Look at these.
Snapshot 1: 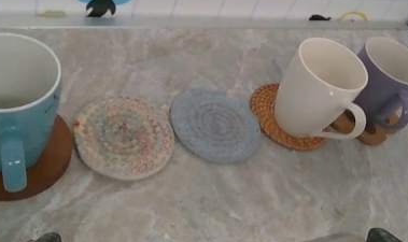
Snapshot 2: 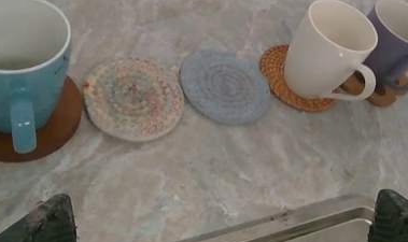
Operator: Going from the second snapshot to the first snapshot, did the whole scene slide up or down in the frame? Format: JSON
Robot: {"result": "down"}
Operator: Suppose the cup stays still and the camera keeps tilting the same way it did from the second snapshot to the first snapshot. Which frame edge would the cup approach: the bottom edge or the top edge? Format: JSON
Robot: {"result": "the bottom edge"}
